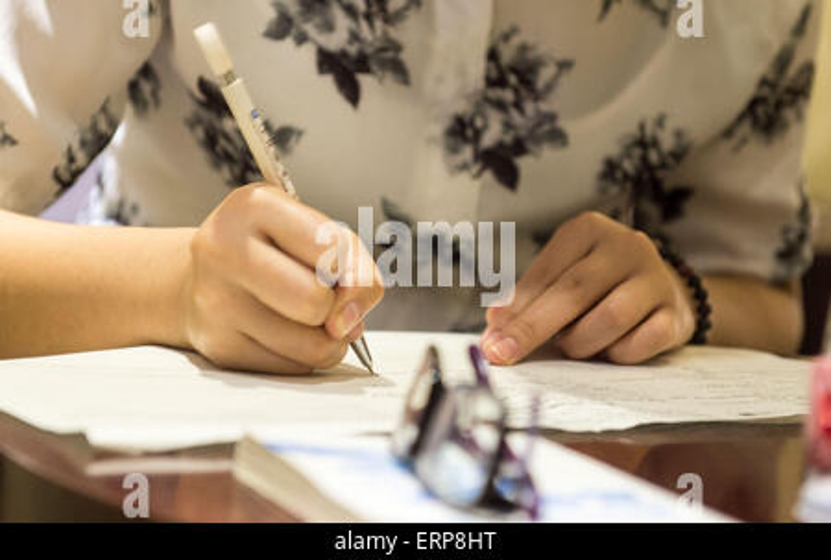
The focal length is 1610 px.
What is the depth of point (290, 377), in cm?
121.3
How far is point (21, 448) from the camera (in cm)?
103.0
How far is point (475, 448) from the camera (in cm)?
95.3
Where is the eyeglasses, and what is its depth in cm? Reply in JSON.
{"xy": [464, 442], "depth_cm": 95.5}
